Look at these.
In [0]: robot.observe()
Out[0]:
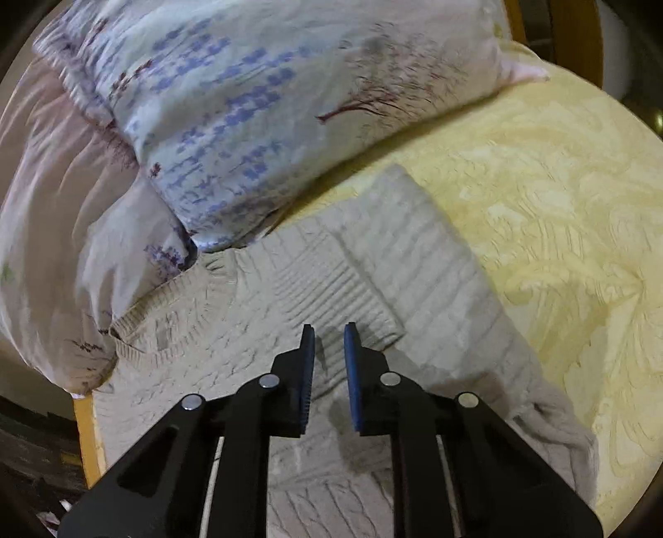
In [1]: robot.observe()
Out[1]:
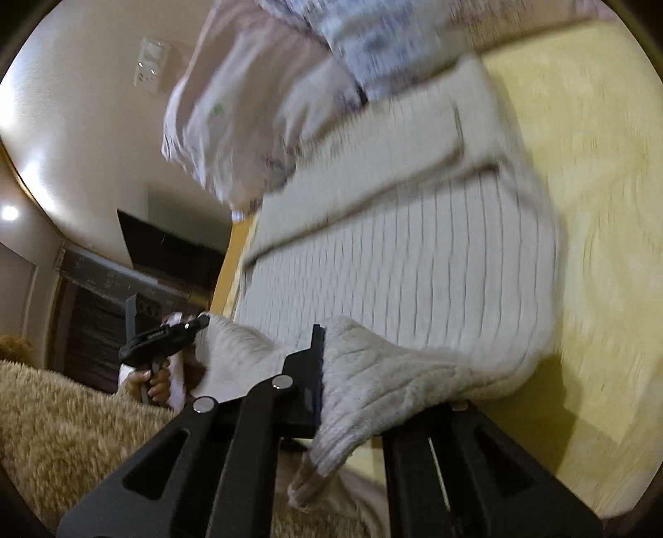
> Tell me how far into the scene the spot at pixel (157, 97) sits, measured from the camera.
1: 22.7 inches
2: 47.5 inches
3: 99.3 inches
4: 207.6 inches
1
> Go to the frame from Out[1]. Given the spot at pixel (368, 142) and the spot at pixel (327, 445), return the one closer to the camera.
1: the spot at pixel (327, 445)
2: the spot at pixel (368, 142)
1
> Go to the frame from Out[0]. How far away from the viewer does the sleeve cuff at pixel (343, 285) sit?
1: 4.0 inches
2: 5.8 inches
2
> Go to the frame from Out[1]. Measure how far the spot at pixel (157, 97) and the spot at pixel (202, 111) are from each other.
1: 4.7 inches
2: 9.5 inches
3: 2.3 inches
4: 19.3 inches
4
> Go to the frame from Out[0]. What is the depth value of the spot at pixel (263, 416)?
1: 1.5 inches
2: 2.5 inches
2
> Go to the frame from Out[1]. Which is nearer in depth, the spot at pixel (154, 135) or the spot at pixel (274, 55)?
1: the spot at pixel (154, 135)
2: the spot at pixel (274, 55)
2
